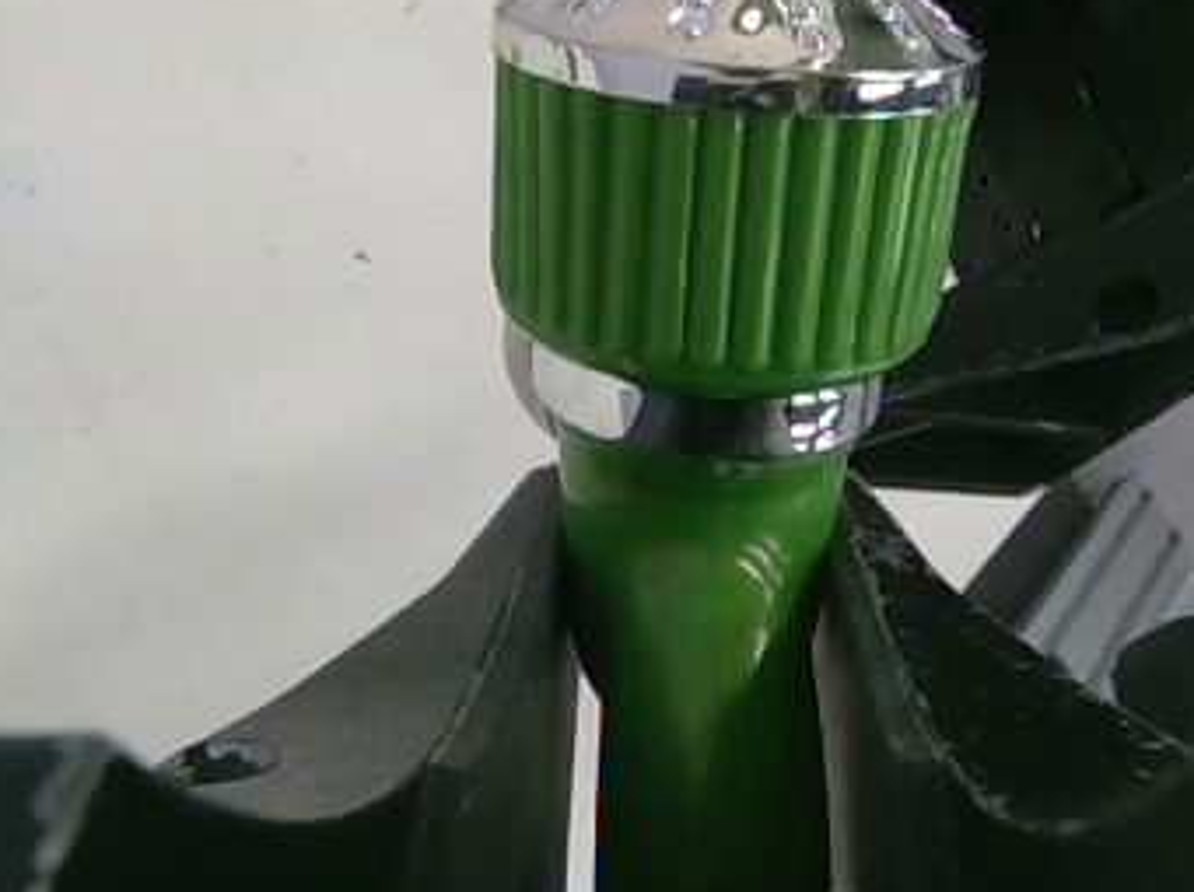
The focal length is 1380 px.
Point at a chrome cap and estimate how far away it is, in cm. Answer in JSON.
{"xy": [719, 19], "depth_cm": 9.6}
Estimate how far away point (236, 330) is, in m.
0.433
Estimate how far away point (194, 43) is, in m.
0.479
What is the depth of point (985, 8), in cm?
22.2
